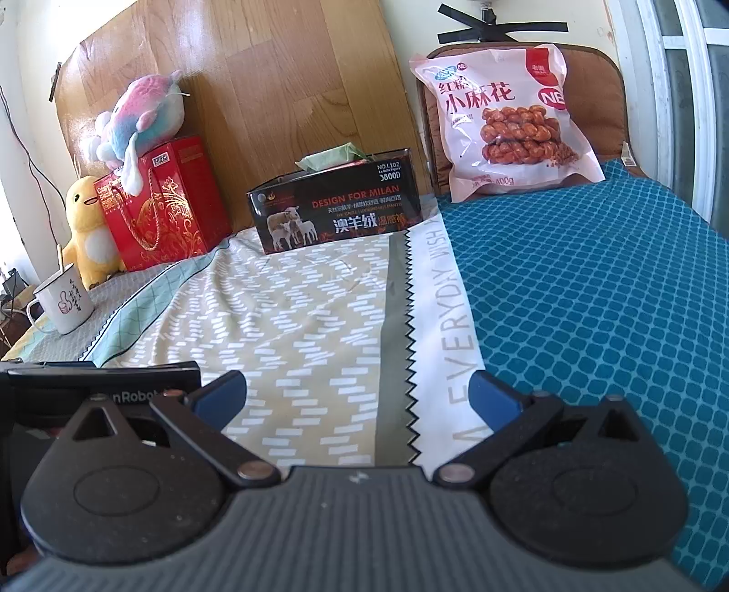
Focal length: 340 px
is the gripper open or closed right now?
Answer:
open
how far the large pink snack bag at (x=512, y=121) from the black open-top box at (x=337, y=211)
Answer:
24.6cm
Based on this photo, what's the distance between the red biscuit gift box at (x=166, y=202) and the spot at (x=252, y=335)?
Answer:
35.8cm
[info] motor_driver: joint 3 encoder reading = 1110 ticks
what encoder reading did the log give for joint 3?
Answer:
1110 ticks
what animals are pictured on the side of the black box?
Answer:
they look like sheep or goats
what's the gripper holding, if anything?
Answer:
nothing
